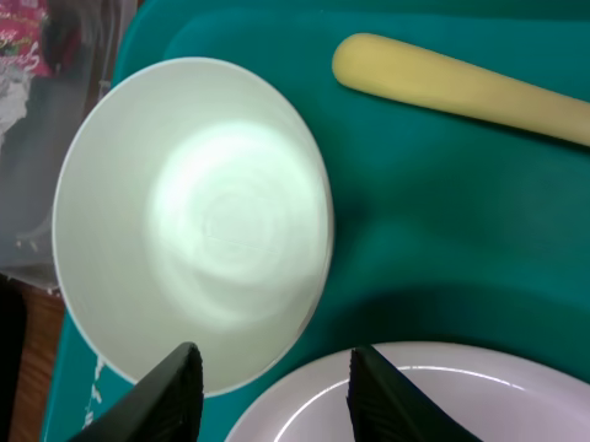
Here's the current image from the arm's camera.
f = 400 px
Prompt: i need the depth for the spot at pixel (317, 152)
Response: 12.4 centimetres

Prompt: Say the depth of the spot at pixel (444, 242).
Response: 15.4 centimetres

Prompt: Which object lies further away from the lens, the spot at pixel (121, 387) or the spot at pixel (212, 319)?
Response: The spot at pixel (121, 387)

Prompt: the depth at the spot at pixel (525, 131)?
Response: 14.6 centimetres

Prompt: What's the depth to the spot at pixel (162, 311)?
Response: 17.1 centimetres

Prompt: How far does the spot at pixel (149, 150) lie from the point of view of this shot?
Response: 16.9 centimetres

